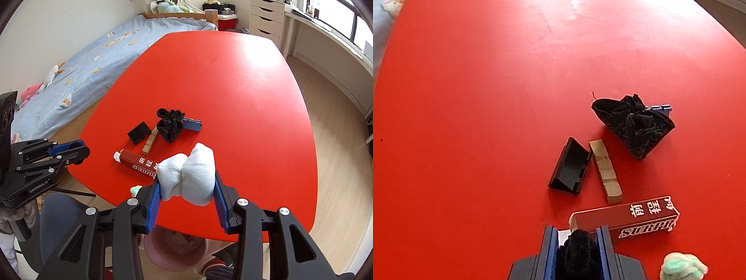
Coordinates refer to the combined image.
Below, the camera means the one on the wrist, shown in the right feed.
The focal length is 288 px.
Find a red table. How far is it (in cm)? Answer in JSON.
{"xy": [504, 74], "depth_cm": 28.9}
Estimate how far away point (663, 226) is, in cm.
20.7
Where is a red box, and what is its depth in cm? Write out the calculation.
Location: (628, 221)
Endpoints: (621, 204), (627, 238)
Size in pixels = √((627 - 621)² + (238 - 204)²) = 35 px
True size ≈ 2.5 cm
Depth = focal length · true size / size in pixels = 288 · 2.5 / 35 = 20.6 cm
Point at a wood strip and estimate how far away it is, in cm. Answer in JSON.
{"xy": [605, 170], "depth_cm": 23.1}
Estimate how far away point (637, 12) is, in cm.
39.3
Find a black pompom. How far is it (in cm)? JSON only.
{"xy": [578, 267], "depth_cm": 10.0}
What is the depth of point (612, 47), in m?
0.333
